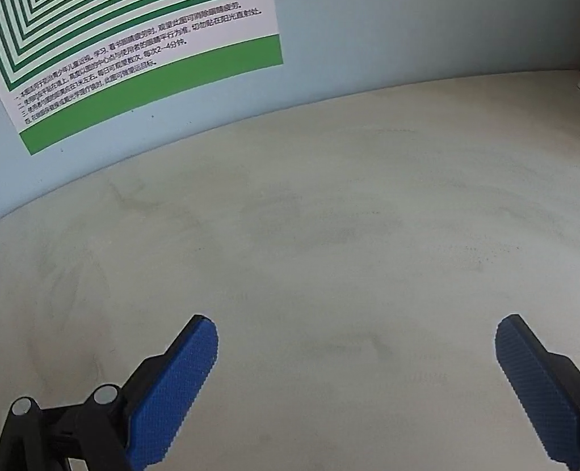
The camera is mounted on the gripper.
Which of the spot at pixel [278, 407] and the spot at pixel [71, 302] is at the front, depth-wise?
Pretty sure it's the spot at pixel [278, 407].
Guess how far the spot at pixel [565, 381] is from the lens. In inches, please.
About 2.3 in from the camera.
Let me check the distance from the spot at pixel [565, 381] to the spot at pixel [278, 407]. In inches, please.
Just about 9.4 in.
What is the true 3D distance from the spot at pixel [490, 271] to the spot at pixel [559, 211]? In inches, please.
I'd say 5.3 in.
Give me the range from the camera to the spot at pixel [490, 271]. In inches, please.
Approximately 11.5 in.
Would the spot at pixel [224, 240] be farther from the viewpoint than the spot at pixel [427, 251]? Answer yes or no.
yes
